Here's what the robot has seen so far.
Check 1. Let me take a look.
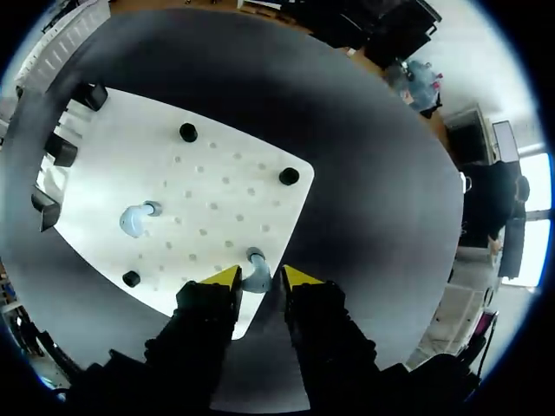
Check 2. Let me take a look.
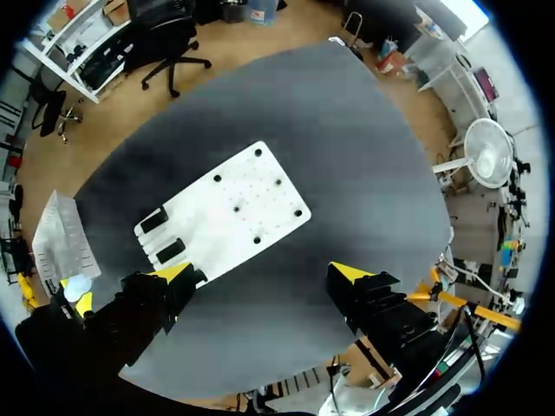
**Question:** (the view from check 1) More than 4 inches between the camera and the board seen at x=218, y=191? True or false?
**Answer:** True.

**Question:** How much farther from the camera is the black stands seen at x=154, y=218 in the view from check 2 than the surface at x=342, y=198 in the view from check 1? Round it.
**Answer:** 5 inches.

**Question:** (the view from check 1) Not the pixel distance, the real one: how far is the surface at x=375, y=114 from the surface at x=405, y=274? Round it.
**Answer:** 8 inches.

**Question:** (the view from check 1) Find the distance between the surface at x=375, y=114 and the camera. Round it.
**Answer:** 7 inches.

